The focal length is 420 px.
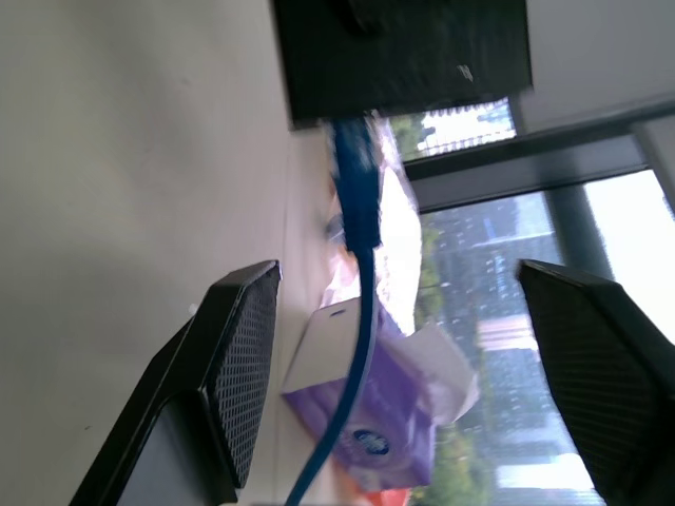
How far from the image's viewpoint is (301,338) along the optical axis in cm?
32.9

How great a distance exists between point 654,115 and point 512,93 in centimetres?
105.6

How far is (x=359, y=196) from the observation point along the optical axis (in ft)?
0.313

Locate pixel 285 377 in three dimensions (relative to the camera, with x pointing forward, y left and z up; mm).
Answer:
(291, 33, -88)

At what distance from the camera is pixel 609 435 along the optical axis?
2.64 inches

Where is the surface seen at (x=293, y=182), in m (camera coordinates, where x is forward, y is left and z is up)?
(0.385, 0.035, 0.065)

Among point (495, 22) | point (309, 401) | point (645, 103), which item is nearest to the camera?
point (495, 22)

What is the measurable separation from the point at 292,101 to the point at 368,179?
0.025m

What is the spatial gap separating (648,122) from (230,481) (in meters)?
1.122

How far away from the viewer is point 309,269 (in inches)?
14.47

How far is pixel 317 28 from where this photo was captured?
89mm

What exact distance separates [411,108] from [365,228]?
29mm

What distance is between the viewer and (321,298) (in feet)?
1.238

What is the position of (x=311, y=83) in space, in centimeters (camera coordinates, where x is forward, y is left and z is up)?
(9.2, 0.4, 3.7)

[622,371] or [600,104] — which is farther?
[600,104]

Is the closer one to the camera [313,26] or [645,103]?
[313,26]

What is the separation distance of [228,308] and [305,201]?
32.2cm

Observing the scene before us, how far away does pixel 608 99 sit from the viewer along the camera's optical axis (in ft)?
2.886

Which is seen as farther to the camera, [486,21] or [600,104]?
[600,104]

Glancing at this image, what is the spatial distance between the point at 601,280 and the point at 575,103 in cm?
99.7

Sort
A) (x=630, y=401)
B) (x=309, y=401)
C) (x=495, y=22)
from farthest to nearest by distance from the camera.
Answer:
(x=309, y=401)
(x=495, y=22)
(x=630, y=401)

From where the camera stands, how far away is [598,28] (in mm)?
832

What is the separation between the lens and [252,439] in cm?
7.9
